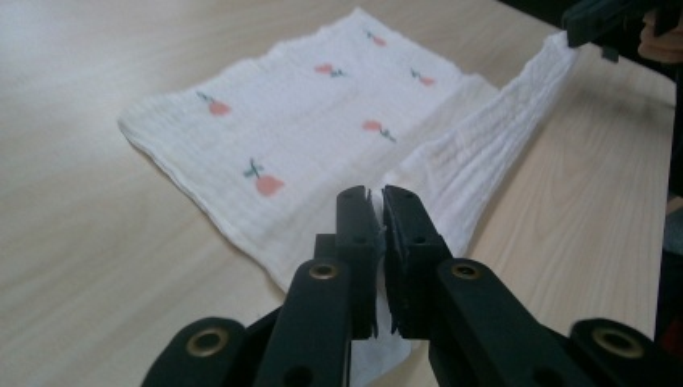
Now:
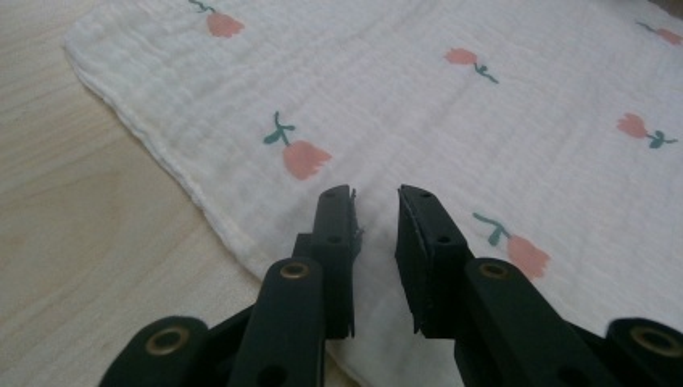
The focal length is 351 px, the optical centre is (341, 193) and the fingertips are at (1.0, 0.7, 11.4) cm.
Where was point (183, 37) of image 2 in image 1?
[194, 115]
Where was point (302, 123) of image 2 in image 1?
[268, 165]
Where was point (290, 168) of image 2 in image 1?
[260, 191]
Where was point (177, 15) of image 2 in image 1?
[190, 103]
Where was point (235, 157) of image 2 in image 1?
[227, 184]
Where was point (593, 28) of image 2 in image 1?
[462, 108]
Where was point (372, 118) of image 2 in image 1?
[312, 162]
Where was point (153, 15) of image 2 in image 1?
[176, 103]
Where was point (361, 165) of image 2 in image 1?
[303, 189]
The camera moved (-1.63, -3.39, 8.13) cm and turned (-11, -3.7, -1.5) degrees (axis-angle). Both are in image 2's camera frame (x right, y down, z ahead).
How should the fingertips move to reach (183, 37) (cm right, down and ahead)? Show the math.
Match in image 1: (194, 115)
Lens distortion: small
Without the rotation = (194, 115) rotated by (11, 3.7, 1.5) degrees = (215, 39)
Shift in x = 215 - 183 = 32 px
Pixels from centre = 215 - 341 = -126 px
Depth = (focal length * move right - pixels from centre * move ahead) / shift = (351 * (-1.63) - (-126) * 8.13) / 32 = (-572.13 - (-1024.38)) / 32 = 452.25 / 32 = 14.1 cm
Right of the camera = (x - centre x) * depth / focal length = (183 - 341) * 14.1 / 351 = -6.3 cm
Down from the camera = (y - centre y) * depth / focal length = (37 - 193) * 14.1 / 351 = -6.3 cm
From the fingertips = (right, down, depth) - fingertips = (-6.3, -6.3, 14.1) - (1.0, 0.7, 11.4) = (-7.3, -7.0, 2.7) cm
Is that point where the fingertips would close? no
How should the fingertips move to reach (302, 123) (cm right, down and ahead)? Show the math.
Match in image 1: (268, 165)
Lens distortion: small
Without the rotation = (268, 165) rotated by (11, 3.7, 1.5) degrees = (291, 94)
Shift in y = 94 - 123 = -29 px
Pixels from centre = 94 - 193 = -99 px
Depth = (focal length * move down - pixels from centre * move ahead) / shift = (351 * (-3.39) - (-99) * 8.13) / (-29) = (-1189.89 - (-804.87)) / (-29) = -385.02 / (-29) = 13.3 cm
Right of the camera = (x - centre x) * depth / focal length = (302 - 341) * 13.3 / 351 = -1.5 cm
Down from the camera = (y - centre y) * depth / focal length = (123 - 193) * 13.3 / 351 = -2.7 cm
From the fingertips = (right, down, depth) - fingertips = (-1.5, -2.7, 13.3) - (1.0, 0.7, 11.4) = (-2.5, -3.4, 1.9) cm
Is that point where the fingertips would close? no
